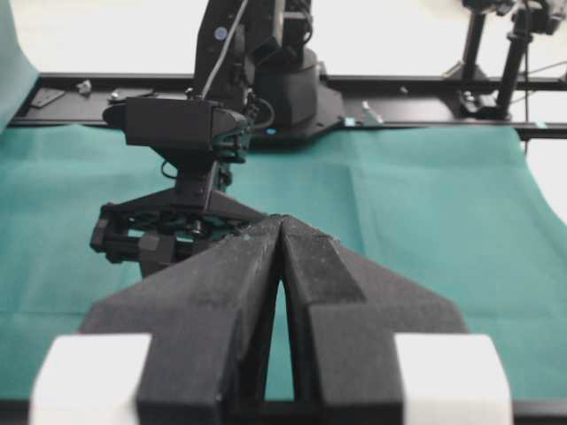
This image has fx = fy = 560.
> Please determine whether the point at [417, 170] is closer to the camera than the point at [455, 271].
No
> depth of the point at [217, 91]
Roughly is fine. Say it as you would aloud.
Forty-seven centimetres
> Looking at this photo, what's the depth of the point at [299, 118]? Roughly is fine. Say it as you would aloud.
Sixty-six centimetres
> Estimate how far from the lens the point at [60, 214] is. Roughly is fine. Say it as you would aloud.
Fifty-five centimetres
